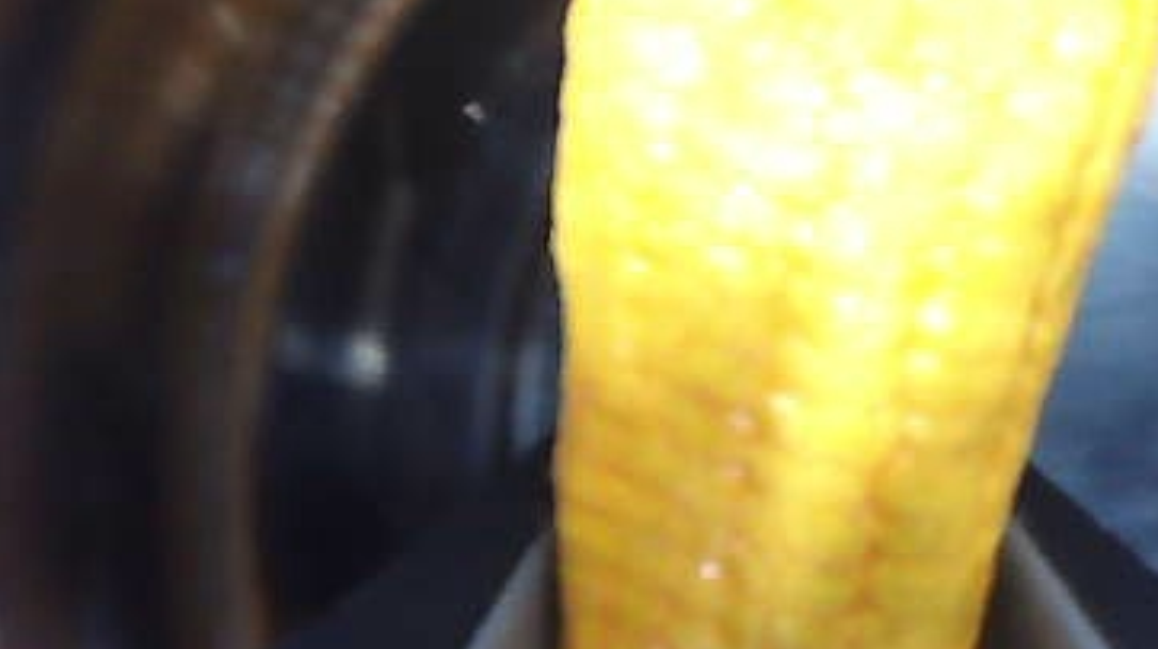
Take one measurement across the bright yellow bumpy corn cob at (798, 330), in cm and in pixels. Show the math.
Physical size ≈ 3.3 cm
Endpoints: (561, 312), (1059, 350)
Apparent size = √((1059 - 561)² + (350 - 312)²) = 499 px
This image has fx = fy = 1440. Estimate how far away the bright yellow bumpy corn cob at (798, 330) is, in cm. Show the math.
Distance = focal length · physical size / apparent size = 1440 · 3.3 / 499 = 9.5 cm
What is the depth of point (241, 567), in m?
0.156
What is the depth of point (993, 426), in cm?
9.4
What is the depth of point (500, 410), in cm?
18.4
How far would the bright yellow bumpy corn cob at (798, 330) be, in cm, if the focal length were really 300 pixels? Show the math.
Distance = focal length · physical size / apparent size = 300 · 3.3 / 499 = 2.0 cm
